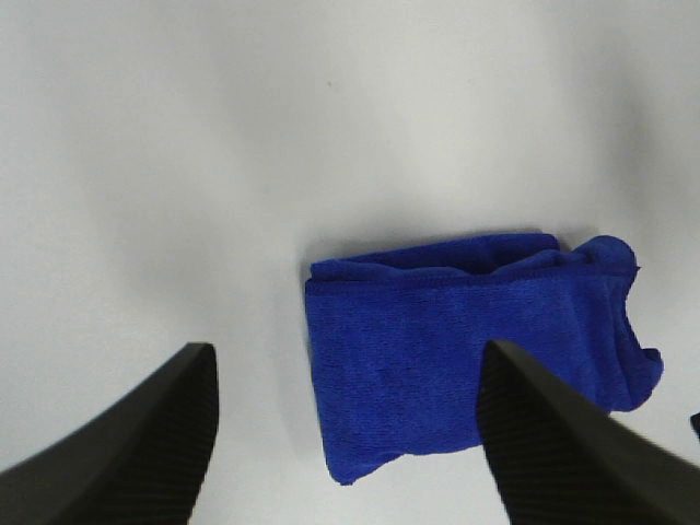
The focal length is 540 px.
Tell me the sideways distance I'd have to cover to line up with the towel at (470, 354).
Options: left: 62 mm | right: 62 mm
right: 62 mm
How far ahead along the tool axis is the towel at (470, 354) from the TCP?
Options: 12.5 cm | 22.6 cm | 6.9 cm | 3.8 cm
12.5 cm
